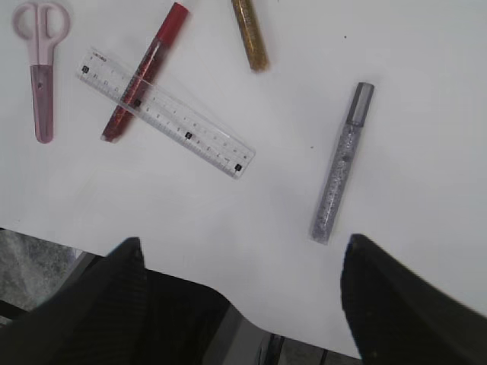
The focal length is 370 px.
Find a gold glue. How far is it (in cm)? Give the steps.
Pixel: (250, 34)
Edges: (241, 37), (260, 32)
Size in pixels = sqrt((260 - 241)^2 + (37 - 32)^2) = 20 px
Physical size: about 1.5 cm
Depth = focal length * physical size / size in pixels = 370 * 1.5 / 20 = 27.8 cm
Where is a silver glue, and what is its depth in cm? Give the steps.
Pixel: (342, 163)
Edges: (317, 241), (366, 83)
Size in pixels = sqrt((366 - 317)^2 + (241 - 83)^2) = 165 px
Physical size: about 12.8 cm
Depth = focal length * physical size / size in pixels = 370 * 12.8 / 165 = 28.7 cm
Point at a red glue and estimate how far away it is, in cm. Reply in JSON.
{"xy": [145, 72], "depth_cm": 31.0}
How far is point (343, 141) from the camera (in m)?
0.29
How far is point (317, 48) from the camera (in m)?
0.29
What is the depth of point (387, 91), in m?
0.29
